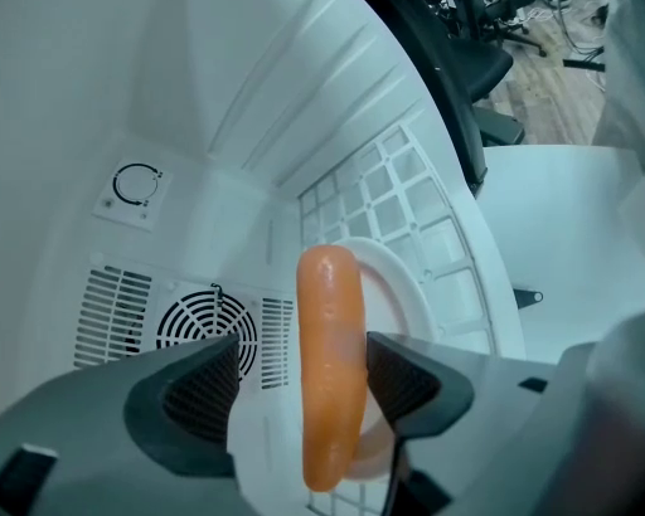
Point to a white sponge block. no white sponge block in this image
Locate the thermostat dial with one point. [135, 185]
What is the true 3D distance from the point at [297, 174] to the point at [156, 302] (centimeters)? Digits only. 18.5
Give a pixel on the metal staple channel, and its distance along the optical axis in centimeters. metal staple channel not visible
